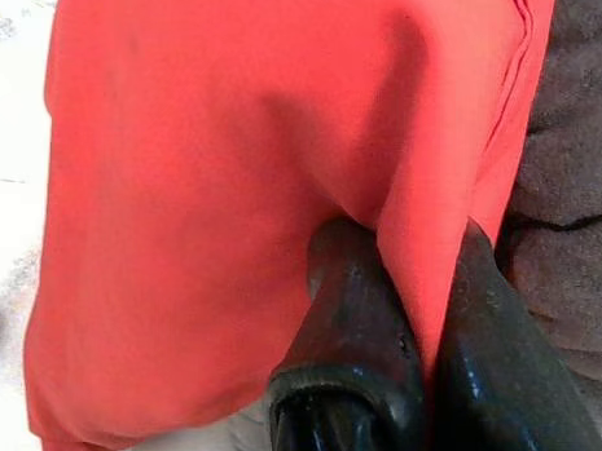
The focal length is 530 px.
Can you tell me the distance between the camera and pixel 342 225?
7.8cm

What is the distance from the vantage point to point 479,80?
64 mm

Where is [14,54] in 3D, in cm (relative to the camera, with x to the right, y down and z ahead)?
(-35.6, -21.3, 63.7)

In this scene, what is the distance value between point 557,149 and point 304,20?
0.174 ft

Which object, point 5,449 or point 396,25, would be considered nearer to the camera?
point 396,25

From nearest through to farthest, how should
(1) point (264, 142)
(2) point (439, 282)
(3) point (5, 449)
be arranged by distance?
(2) point (439, 282), (1) point (264, 142), (3) point (5, 449)

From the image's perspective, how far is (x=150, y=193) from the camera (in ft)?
0.347

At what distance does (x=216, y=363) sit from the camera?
13.3 cm

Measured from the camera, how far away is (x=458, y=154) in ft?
0.200

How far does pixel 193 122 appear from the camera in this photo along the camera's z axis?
3.48 inches

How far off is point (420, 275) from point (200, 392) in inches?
4.04

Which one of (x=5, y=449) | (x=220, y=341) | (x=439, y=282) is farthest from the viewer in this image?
(x=5, y=449)

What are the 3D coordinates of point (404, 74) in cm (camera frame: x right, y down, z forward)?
(1.3, -1.9, 6.2)

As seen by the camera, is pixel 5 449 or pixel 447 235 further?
pixel 5 449

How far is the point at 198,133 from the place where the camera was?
89 mm

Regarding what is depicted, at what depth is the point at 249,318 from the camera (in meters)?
0.115

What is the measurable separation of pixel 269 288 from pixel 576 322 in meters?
0.066

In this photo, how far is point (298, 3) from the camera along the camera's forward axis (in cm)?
6.8

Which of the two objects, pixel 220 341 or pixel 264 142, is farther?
pixel 220 341

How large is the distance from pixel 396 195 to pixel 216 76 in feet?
0.119

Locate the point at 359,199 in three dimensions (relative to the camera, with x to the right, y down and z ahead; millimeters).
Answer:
(8, -4, 74)

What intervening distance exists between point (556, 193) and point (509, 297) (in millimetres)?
41
